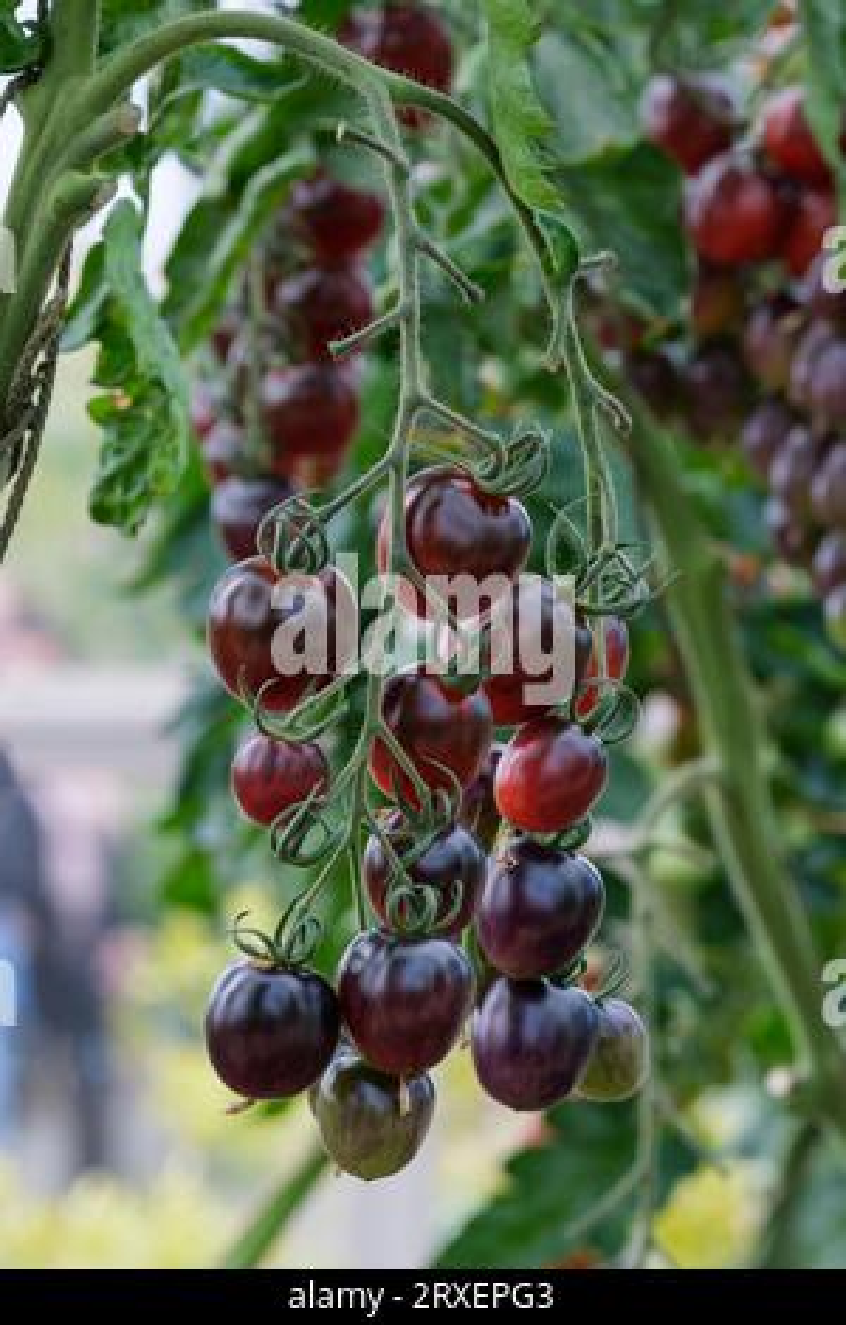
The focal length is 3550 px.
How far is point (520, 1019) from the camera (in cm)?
83.5
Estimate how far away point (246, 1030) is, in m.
0.807
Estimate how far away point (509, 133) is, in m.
0.820
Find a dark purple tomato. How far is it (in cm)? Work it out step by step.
Location: (404, 999)
Opposite edges: (393, 934), (418, 1072)
Span in the image = sqrt((418 - 393)^2 + (1072 - 934)^2) = 140 px
Real span: about 3.2 cm
Distance = focal length * real span / span in the image = 3550 * 3.2 / 140 = 81.1 cm
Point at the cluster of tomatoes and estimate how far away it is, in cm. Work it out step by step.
Location: (432, 864)
Opposite edges: (404, 1162), (444, 469)
Span in the image = sqrt((444 - 404)^2 + (1162 - 469)^2) = 694 px
Real span: about 16.1 cm
Distance = focal length * real span / span in the image = 3550 * 16.1 / 694 = 82.4 cm
